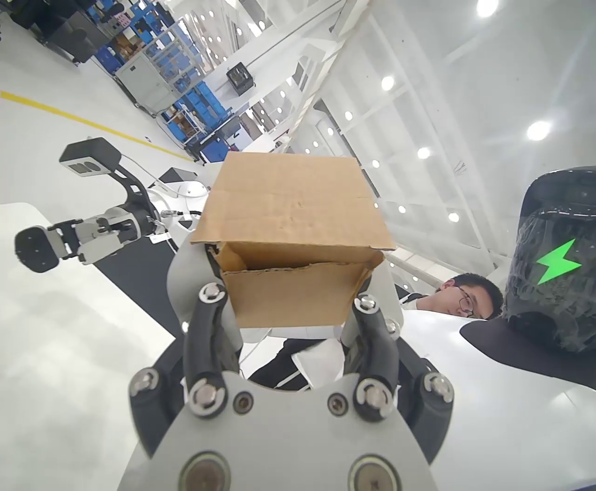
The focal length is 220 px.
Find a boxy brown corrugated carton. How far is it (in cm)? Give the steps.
Pixel: (299, 229)
Edges: (191, 238), (394, 245)
Apparent size = √((394 - 191)² + (245 - 238)²) = 203 px
Physical size ≈ 8.7 cm
Distance from the camera = focal length · physical size / apparent size = 220 · 8.7 / 203 = 9.4 cm
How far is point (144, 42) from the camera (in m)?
4.565
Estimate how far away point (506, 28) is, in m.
2.085
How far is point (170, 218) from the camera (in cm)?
36.9
